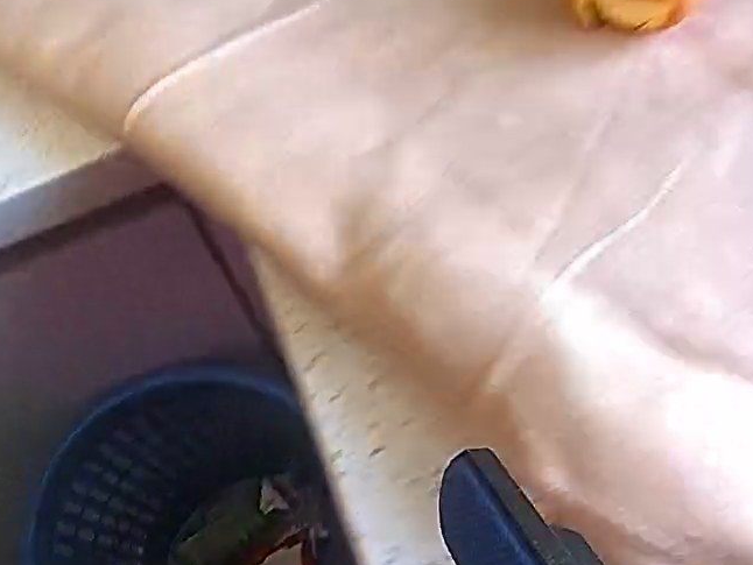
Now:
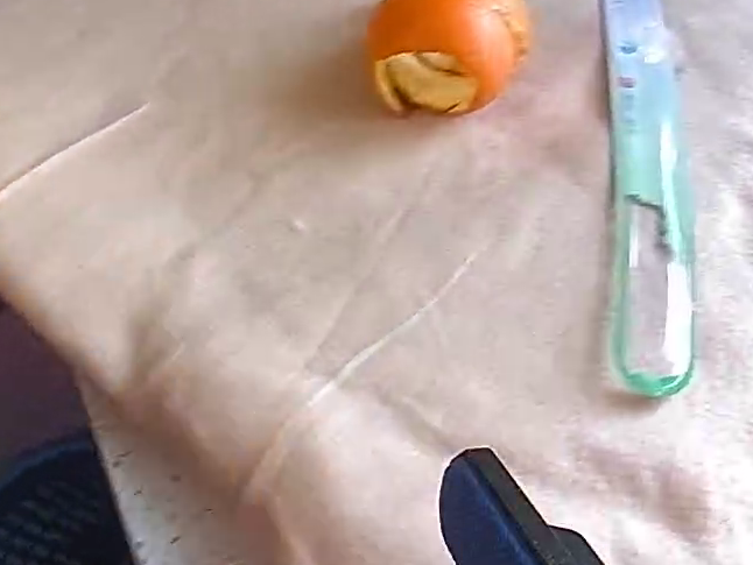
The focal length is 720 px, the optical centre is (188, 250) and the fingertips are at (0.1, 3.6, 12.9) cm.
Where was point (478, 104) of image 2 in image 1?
[669, 23]
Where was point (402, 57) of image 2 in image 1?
out of view
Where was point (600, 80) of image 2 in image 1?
out of view
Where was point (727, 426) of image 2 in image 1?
out of view
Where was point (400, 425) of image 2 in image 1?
[631, 326]
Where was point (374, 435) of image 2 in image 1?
[609, 334]
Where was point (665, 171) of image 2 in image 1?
out of view
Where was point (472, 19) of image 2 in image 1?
out of view
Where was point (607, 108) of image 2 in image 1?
out of view
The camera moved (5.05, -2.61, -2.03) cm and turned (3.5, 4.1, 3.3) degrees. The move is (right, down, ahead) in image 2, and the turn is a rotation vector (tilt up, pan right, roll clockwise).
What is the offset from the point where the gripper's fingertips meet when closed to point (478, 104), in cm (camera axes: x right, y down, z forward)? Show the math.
In image 1: (669, 23)
Lens distortion: too large to triangulate
Estimated depth ≈ 25.1 cm
Right of the camera ≈ 10.9 cm
Down from the camera ≈ -5.5 cm
Offset = (right, down, depth) − fingertips = (10.9, -5.5, 25.1) − (0.1, 3.6, 12.9) = (10.8, -9.1, 12.2) cm
Between the fingers? no
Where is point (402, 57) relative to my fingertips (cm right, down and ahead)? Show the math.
In image 1: out of view, so can't triangulate
Estimated depth ≈ 25.0 cm
Right of the camera ≈ 7.9 cm
Down from the camera ≈ -7.1 cm
Offset = (right, down, depth) − fingertips = (7.9, -7.1, 25.0) − (0.1, 3.6, 12.9) = (7.8, -10.7, 12.1) cm
Between the fingers? no
